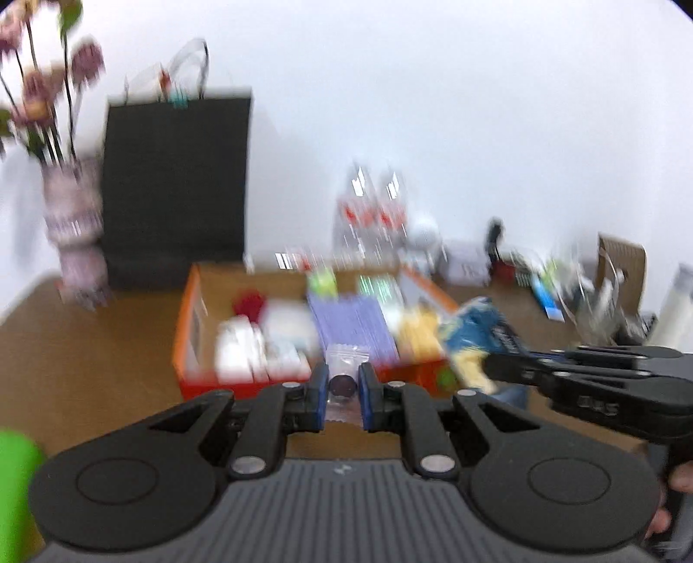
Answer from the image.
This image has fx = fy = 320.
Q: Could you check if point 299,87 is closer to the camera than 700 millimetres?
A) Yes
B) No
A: A
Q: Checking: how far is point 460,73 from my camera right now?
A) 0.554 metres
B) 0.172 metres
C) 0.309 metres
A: A
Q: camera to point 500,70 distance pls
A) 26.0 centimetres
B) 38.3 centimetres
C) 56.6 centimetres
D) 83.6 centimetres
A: C
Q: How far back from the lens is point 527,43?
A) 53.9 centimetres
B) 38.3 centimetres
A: A
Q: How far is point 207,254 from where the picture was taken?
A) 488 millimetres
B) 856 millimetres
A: A
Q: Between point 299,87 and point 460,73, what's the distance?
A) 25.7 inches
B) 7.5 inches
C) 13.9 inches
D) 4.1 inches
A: C
